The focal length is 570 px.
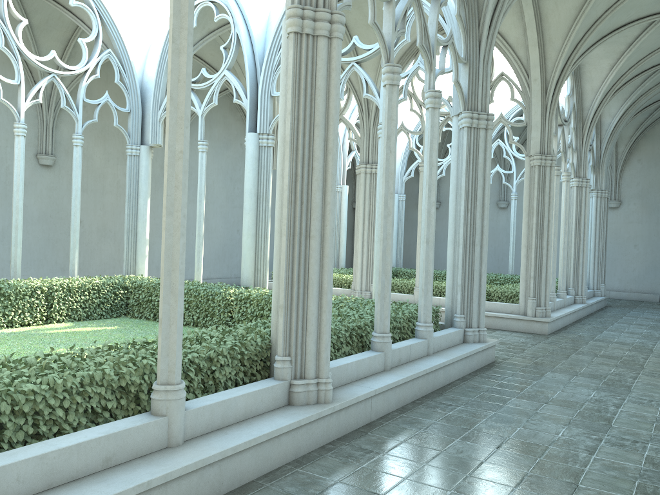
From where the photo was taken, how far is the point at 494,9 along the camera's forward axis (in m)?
9.23

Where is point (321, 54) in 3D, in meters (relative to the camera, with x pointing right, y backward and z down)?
(-0.08, -5.37, -1.81)

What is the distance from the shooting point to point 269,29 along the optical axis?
41.5ft

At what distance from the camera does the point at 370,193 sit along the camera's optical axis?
51.3ft

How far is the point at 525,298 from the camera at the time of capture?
524 inches

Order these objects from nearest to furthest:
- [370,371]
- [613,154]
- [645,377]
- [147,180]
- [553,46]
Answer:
[370,371]
[645,377]
[553,46]
[147,180]
[613,154]

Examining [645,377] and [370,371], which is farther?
[645,377]

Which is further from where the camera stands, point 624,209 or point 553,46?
point 624,209

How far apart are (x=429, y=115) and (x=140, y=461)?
592cm

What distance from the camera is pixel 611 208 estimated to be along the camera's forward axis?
2389 cm

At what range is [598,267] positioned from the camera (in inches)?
781

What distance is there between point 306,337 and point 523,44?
1032 cm

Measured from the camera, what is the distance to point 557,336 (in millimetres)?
12581

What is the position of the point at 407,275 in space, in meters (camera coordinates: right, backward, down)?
(3.15, -23.37, 1.15)

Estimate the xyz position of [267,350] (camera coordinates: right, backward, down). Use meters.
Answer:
(-0.62, -5.72, 1.03)

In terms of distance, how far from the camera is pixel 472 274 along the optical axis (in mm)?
9255

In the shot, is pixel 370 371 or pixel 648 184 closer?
pixel 370 371

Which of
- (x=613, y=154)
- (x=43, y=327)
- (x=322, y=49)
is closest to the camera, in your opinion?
(x=322, y=49)

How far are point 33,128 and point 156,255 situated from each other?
570 centimetres

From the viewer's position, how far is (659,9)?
44.8 feet

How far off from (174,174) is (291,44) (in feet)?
6.38

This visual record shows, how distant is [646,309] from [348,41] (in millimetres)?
13799

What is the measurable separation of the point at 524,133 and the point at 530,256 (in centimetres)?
1340
